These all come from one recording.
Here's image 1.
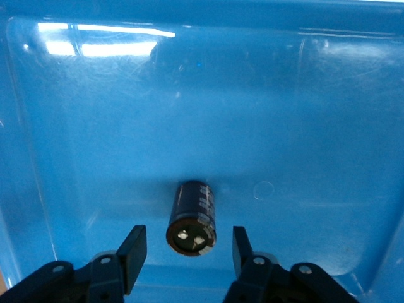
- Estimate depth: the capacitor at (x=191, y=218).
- About 14.2 cm.
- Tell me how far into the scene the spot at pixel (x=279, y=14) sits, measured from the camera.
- Its depth is about 13.7 cm.
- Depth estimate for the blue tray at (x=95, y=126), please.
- Depth: 16.6 cm.
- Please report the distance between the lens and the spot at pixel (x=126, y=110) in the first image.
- Roughly 16.2 cm from the viewpoint.
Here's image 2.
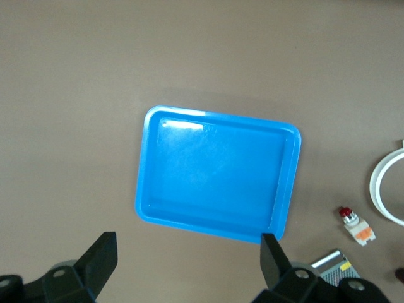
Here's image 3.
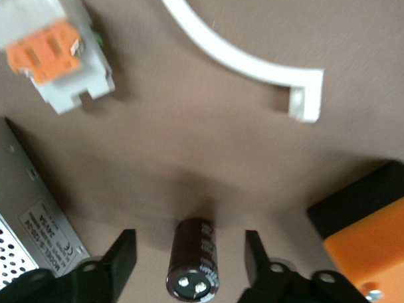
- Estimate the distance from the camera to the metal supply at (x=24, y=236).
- Somewhere near 14.2 cm.
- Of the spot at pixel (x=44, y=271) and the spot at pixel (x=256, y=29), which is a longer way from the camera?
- The spot at pixel (x=256, y=29), it's more distant.
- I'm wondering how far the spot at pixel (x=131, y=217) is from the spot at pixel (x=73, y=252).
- About 4.4 cm, straight-line.
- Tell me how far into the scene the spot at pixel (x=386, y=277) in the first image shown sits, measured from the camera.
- Close to 20.8 cm.
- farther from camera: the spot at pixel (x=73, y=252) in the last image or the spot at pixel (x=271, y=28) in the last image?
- The spot at pixel (x=73, y=252) in the last image is deeper.
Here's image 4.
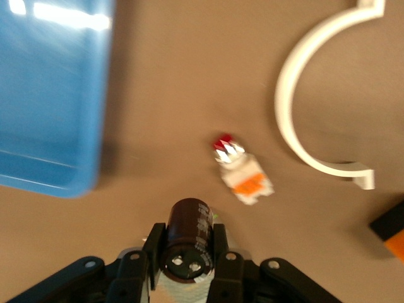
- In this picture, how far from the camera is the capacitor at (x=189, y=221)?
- Depth: 14.2 cm.
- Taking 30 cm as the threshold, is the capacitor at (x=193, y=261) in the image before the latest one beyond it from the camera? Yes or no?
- no
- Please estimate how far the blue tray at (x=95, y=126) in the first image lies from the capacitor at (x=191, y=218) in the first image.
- I'd say 9.1 cm.
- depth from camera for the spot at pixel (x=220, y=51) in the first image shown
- Depth: 14.8 cm.
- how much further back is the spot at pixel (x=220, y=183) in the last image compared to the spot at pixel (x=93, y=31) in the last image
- by 7.8 cm
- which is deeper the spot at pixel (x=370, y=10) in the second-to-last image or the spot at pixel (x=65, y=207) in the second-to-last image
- The spot at pixel (x=65, y=207) in the second-to-last image, I'd say.
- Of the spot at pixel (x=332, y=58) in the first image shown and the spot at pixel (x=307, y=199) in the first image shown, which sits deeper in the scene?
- Probably the spot at pixel (x=307, y=199) in the first image shown.
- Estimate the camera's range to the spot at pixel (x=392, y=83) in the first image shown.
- Roughly 15.4 cm.
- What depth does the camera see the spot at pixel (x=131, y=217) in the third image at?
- Around 17.6 cm.
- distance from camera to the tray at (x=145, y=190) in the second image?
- Its depth is about 55.5 cm.
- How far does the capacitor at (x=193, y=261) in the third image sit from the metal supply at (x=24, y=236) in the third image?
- 9.4 cm
